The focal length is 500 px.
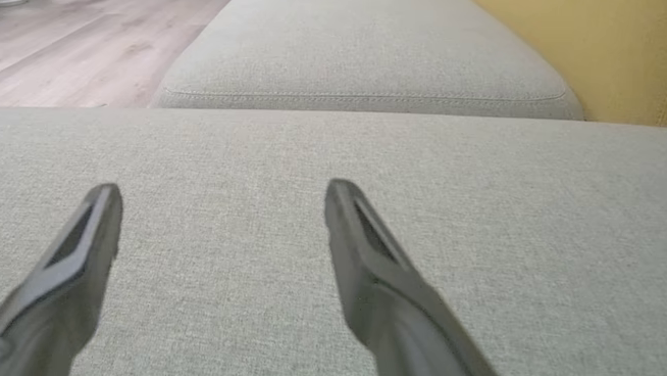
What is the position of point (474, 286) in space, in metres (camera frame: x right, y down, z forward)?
(0.068, 0.048, 0.275)

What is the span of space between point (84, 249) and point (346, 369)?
0.542 ft

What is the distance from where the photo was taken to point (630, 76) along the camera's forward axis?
0.64m

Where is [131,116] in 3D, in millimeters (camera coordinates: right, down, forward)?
(-190, -67, 448)

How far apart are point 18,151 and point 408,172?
30.2 centimetres

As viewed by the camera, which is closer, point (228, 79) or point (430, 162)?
point (430, 162)

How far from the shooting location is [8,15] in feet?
8.70

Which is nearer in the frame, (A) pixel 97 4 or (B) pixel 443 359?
(B) pixel 443 359

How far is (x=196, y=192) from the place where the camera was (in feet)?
1.06

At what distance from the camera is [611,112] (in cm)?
67.3

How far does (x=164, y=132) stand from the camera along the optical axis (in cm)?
40.9

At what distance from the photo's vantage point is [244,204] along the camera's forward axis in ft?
1.03

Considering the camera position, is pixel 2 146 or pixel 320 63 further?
pixel 320 63

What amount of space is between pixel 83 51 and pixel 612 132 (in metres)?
2.06

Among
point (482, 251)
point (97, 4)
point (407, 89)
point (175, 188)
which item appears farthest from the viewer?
point (97, 4)

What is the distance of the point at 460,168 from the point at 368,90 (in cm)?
28.7

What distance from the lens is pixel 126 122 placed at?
43.4cm

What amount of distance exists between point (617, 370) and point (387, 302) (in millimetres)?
202

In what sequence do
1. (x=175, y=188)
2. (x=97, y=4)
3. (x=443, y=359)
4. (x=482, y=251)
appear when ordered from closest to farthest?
(x=443, y=359) → (x=482, y=251) → (x=175, y=188) → (x=97, y=4)

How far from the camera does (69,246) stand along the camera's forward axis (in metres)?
0.08

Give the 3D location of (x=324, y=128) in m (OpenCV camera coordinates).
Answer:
(-0.008, -0.051, 0.437)

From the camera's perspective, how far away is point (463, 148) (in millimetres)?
411

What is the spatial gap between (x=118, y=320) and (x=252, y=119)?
26.0 centimetres
